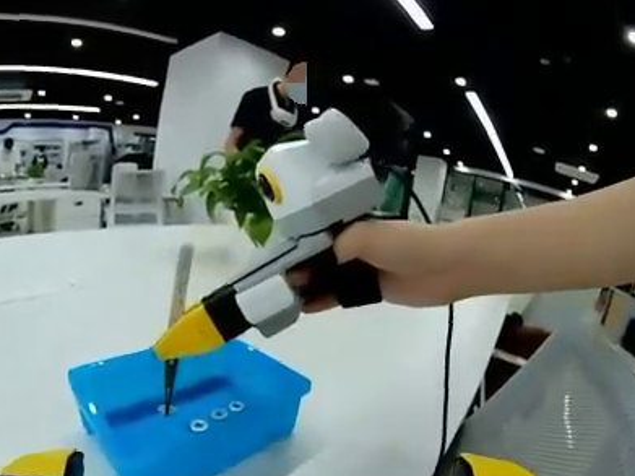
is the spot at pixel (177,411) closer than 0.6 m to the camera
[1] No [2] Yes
2
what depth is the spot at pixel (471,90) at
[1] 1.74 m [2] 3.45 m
2
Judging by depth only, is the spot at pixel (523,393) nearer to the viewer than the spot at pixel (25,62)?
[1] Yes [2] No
1
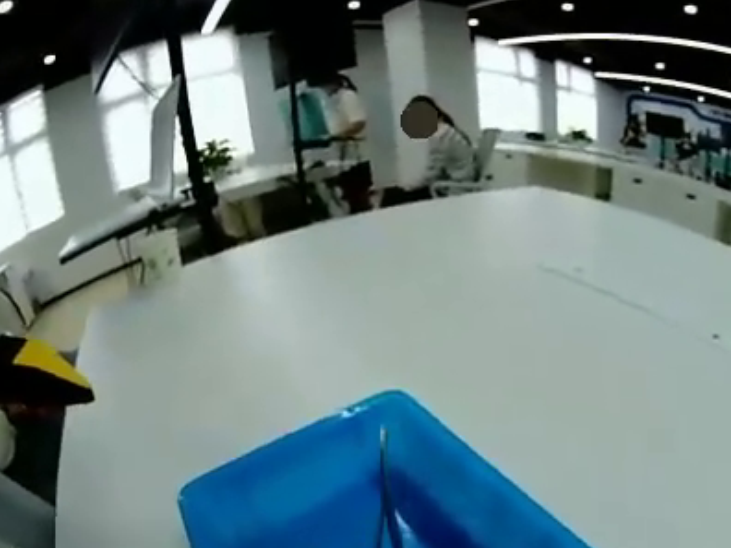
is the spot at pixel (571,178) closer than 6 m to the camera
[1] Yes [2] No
1
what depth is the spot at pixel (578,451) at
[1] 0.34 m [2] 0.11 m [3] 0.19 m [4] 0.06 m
3
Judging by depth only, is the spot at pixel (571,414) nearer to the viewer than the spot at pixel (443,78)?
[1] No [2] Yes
2
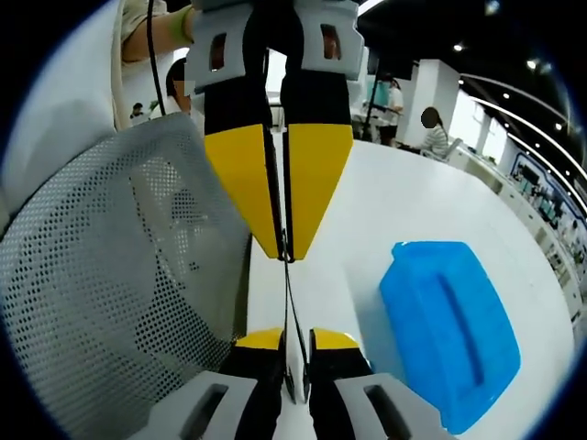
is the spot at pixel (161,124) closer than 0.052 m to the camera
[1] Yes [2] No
2
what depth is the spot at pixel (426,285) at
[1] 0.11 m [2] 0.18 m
2
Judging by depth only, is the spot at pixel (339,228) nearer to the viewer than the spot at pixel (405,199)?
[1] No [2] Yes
2
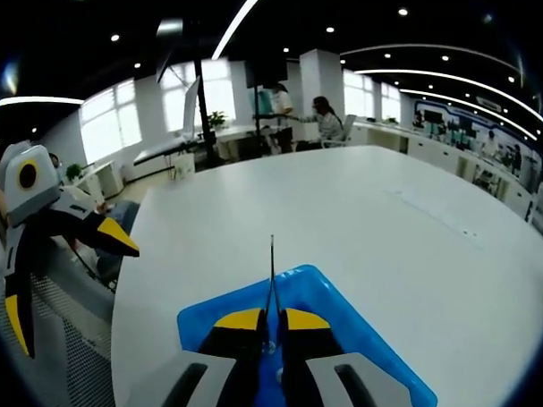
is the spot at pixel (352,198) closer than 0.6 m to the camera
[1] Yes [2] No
1
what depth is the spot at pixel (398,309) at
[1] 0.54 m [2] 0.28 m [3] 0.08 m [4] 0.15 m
4
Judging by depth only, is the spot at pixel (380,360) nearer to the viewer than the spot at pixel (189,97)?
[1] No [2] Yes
2
